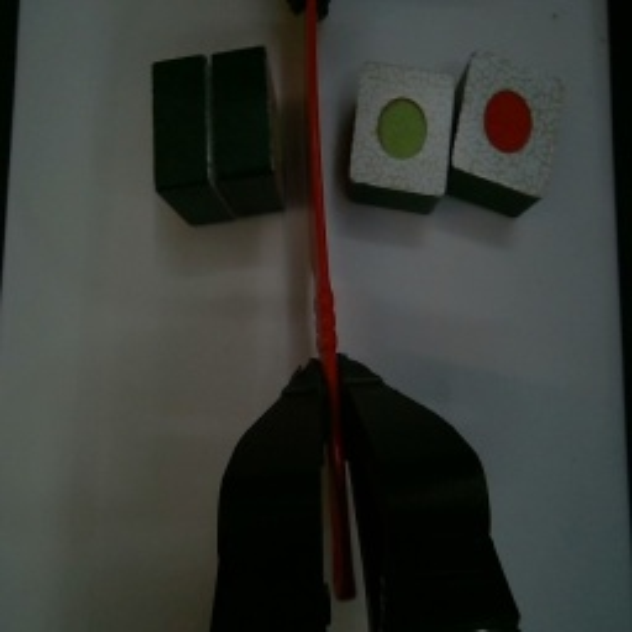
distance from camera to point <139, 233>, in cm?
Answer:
17.4 cm
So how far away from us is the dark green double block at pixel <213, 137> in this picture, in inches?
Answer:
5.1 in
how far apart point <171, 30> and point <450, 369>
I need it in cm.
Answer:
17.4 cm
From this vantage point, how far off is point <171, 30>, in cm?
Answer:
18.1 cm
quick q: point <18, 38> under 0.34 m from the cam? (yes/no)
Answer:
yes
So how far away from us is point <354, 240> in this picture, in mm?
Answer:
169 mm
